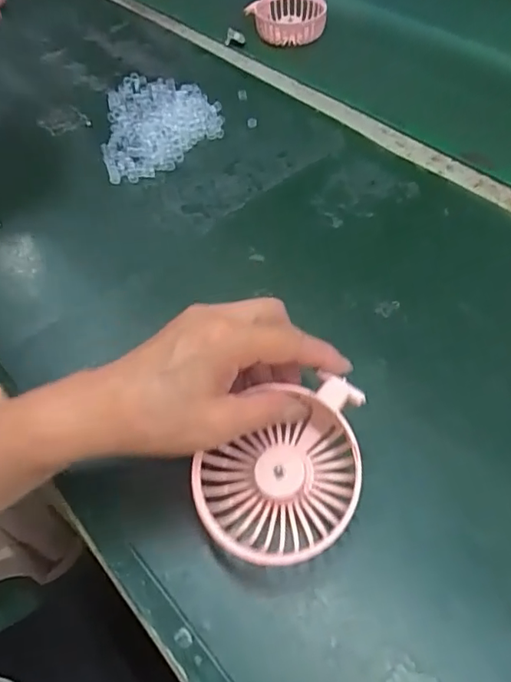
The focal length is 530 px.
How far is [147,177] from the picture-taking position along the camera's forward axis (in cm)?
49.5

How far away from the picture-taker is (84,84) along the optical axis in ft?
2.01

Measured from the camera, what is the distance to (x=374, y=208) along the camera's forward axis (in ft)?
1.49

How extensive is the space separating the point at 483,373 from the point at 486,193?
188 mm

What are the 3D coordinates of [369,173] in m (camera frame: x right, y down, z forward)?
(0.107, -0.157, 0.487)

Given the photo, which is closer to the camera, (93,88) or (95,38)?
(93,88)

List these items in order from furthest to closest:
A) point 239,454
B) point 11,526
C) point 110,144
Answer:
point 11,526 → point 110,144 → point 239,454

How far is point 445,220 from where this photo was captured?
44.0 cm

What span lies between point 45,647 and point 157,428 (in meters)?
0.41

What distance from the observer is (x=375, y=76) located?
723 millimetres

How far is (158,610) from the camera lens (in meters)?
0.28

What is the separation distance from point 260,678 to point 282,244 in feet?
0.97

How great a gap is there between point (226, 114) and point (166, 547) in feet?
1.40

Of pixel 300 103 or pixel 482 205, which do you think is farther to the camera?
pixel 300 103

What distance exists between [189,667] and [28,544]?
737 millimetres

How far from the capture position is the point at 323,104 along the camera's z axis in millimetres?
548

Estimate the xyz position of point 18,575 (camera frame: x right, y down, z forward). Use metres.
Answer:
(-0.402, 0.397, 0.928)

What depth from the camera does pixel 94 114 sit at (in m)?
0.57

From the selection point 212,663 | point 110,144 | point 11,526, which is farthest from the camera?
point 11,526

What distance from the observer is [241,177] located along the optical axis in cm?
48.4

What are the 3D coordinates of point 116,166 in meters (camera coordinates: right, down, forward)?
(-0.135, -0.170, 0.510)

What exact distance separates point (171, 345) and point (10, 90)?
1.808 ft

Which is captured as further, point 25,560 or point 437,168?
point 25,560
